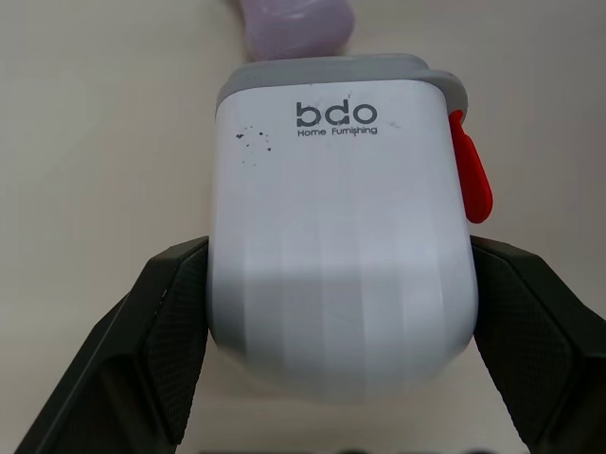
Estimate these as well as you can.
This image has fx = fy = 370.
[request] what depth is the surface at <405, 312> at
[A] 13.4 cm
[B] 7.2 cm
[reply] [B] 7.2 cm
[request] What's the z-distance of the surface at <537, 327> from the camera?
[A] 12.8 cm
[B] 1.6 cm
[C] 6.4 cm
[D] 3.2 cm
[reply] [C] 6.4 cm
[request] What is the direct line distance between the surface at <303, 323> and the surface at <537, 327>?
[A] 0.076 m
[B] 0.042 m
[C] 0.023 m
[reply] [B] 0.042 m
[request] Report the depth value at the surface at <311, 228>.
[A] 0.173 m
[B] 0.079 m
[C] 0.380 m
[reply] [B] 0.079 m
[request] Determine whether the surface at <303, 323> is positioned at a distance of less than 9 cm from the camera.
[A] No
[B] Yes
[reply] [B] Yes
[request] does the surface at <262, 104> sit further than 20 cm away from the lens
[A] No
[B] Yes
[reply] [A] No
